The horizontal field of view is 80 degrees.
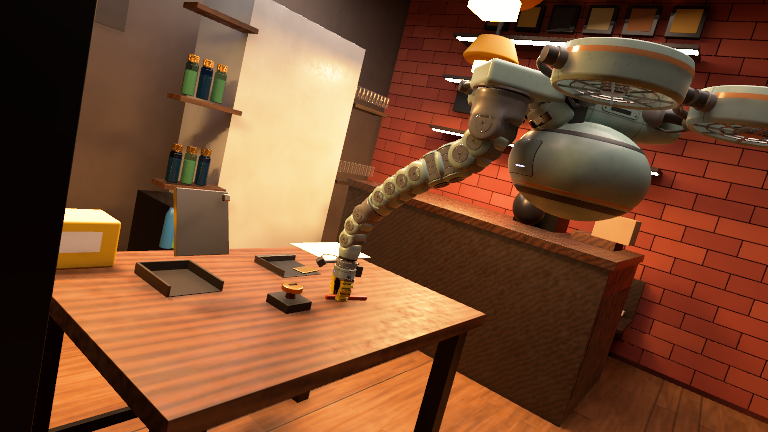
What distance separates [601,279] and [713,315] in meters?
1.764

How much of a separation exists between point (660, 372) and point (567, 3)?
10.670ft

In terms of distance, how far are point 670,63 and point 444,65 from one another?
4338 millimetres

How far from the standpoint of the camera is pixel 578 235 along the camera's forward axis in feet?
9.702

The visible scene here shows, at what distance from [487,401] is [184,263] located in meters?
1.903

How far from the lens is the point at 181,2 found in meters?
3.274

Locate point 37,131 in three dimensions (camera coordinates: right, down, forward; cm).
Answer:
(-23.6, -5.8, 31.1)

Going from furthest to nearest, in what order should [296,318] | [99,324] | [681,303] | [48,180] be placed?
1. [681,303]
2. [296,318]
3. [99,324]
4. [48,180]

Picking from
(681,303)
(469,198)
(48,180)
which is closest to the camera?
(48,180)

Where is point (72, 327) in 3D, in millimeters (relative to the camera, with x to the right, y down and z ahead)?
(-636, 228, 931)

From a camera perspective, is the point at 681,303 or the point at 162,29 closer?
the point at 162,29

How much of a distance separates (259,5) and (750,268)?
3.848m

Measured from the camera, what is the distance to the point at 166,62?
3.308 metres

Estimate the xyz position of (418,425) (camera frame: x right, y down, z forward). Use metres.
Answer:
(0.129, 0.783, 1.704)

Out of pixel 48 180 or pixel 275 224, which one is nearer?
pixel 48 180

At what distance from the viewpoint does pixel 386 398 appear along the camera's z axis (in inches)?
91.29

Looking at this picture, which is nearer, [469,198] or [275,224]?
[275,224]

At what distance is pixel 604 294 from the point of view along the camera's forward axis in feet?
7.871

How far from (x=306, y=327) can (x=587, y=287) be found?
177.2 cm

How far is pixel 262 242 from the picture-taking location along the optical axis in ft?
11.044

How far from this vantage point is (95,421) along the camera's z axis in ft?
4.494

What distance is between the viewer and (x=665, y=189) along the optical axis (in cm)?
363.5

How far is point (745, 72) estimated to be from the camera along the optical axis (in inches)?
132.41
